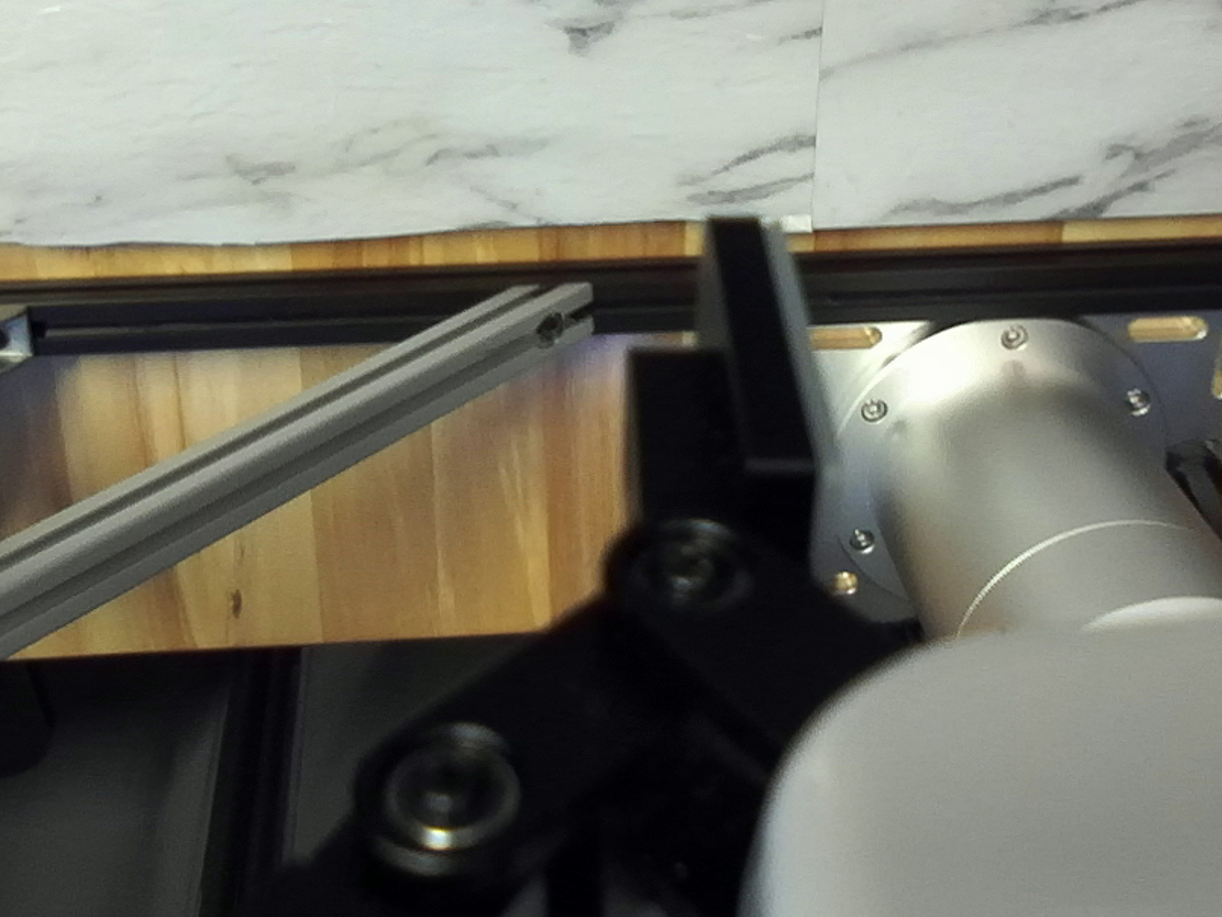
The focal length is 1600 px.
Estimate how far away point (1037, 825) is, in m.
0.07
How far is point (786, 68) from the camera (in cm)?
52.8
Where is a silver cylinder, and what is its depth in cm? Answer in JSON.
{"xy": [1046, 531], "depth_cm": 46.4}
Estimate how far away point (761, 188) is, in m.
0.54
